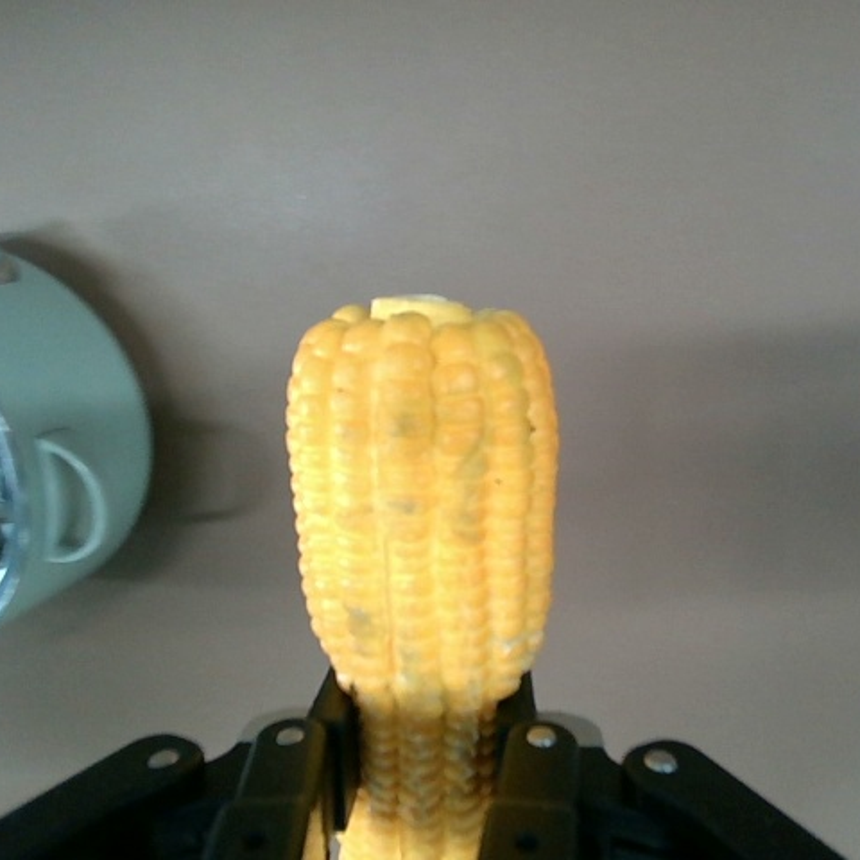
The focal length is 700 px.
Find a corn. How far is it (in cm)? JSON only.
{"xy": [420, 398], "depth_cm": 10.9}
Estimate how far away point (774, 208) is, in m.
0.407
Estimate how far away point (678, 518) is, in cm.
46.3
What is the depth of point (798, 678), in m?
0.482
